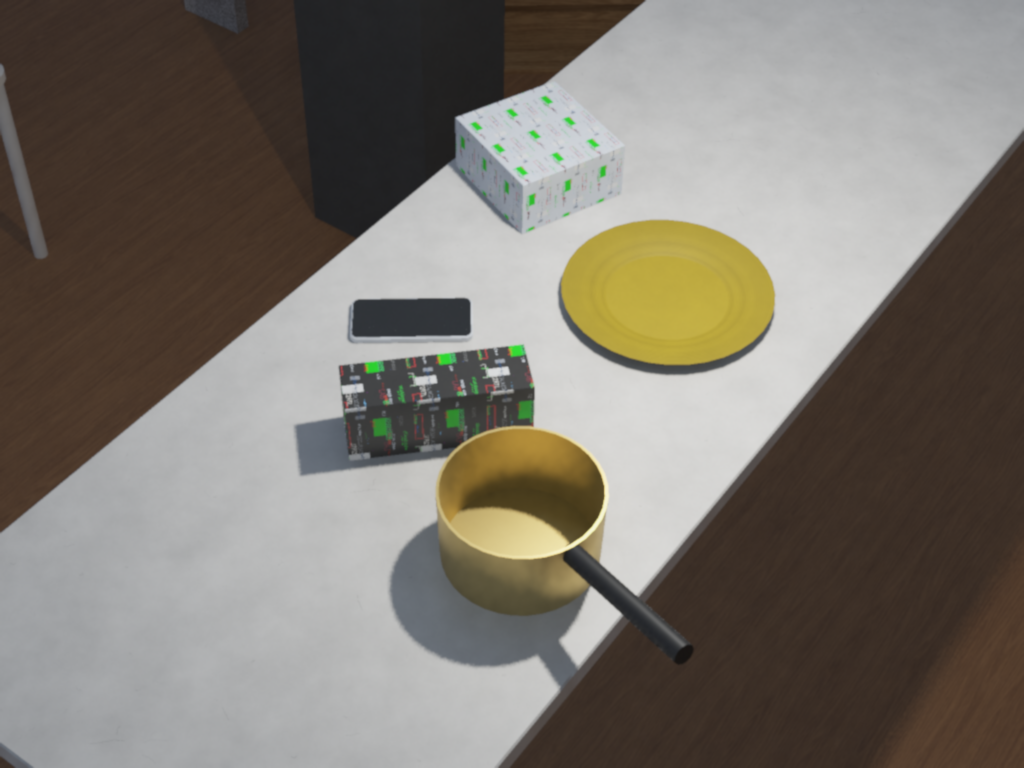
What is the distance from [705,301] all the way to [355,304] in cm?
41.3

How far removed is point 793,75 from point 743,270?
43.3 centimetres

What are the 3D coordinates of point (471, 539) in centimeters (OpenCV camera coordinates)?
(-4.2, 16.0, 164.4)

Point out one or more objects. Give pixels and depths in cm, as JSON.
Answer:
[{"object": "pot", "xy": [533, 516], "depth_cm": 166.6}, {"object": "plate", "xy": [668, 292], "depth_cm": 190.6}]

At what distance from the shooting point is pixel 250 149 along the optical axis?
3.62m

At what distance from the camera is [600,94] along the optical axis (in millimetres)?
2187

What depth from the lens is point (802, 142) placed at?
2.12 m

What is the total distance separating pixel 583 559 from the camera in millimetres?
1509

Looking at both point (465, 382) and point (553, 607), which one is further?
point (465, 382)

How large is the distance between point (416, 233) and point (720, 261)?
0.38m

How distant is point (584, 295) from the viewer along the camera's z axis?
1.89 metres

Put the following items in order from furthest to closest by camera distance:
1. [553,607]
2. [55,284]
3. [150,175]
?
1. [150,175]
2. [55,284]
3. [553,607]

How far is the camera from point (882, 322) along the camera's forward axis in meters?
3.25

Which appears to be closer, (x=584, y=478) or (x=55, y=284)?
(x=584, y=478)

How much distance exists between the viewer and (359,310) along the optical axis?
73.72 inches

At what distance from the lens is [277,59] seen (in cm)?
386.9

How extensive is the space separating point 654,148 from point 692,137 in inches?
2.26

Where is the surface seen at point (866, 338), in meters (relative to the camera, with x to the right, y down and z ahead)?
(0.713, -0.092, 3.222)
